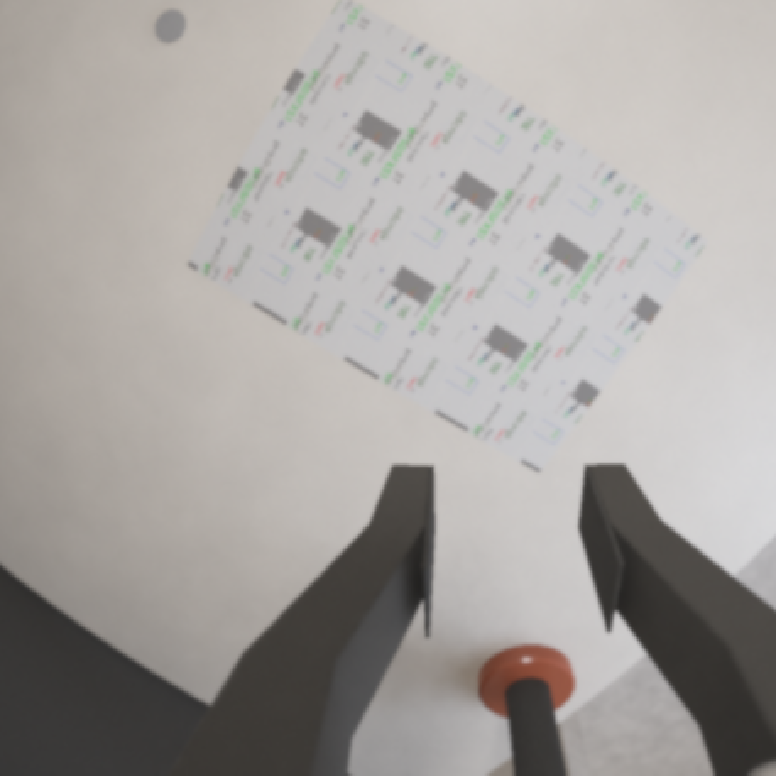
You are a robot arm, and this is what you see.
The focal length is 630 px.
Query: displacement to the coin at pixel [169, 26], fingertip origin, gripper axes
Answer in centimeters.
Result: 20.5 cm to the left, then 16.5 cm up, then 29.6 cm forward.
Query: How far must the end effector move forward until its tips are level with point [284, 271]? Answer in centimeters.
Result: 29.6 cm.
Query: In this picture, how far from the camera is point [548, 178]? Answer in centimeters.
Result: 39.4 cm.
Query: Along the gripper frame's vertical axis, how far is point [548, 178] from where the gripper points? Answer in centimeters.
Result: 4.9 cm up.
Query: Estimate how far point [548, 178] sits to the left or right of the gripper tips. Answer in centimeters.
Result: 4.7 cm to the right.
